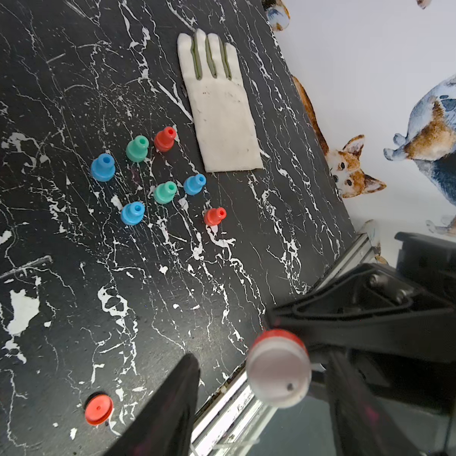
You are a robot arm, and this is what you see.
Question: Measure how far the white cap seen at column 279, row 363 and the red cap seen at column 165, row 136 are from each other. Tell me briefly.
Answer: Approximately 0.344 m.

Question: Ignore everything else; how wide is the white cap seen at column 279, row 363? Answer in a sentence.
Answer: I'd estimate 0.025 m.

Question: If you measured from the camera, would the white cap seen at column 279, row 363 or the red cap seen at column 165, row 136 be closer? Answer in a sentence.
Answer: It's the white cap.

